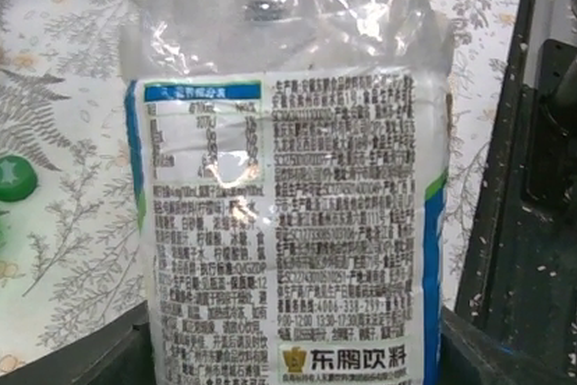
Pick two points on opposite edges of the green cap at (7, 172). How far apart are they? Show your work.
True size: about 3.0 cm
Endpoints: (0, 157), (21, 198)
Size in pixels = sqrt((21 - 0)^2 + (198 - 157)^2) = 46 px
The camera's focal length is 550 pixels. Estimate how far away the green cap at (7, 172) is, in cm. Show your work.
Depth = focal length * true size / size in pixels = 550 * 3.0 / 46 = 35.9 cm
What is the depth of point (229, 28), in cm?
9.4
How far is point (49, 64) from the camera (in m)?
0.414
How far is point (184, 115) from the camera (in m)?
0.091
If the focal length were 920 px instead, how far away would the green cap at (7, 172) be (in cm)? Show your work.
Depth = focal length * true size / size in pixels = 920 * 3.0 / 46 = 60.0 cm
